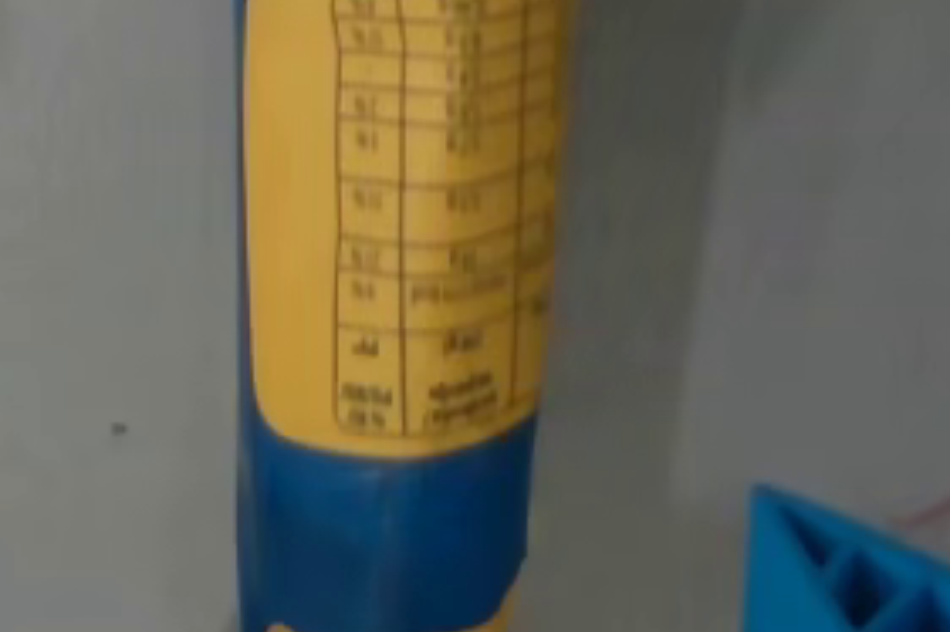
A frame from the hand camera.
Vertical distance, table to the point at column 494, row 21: 0.034 meters
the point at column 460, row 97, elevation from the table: 0.034 meters
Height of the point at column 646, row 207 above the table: 0.000 meters
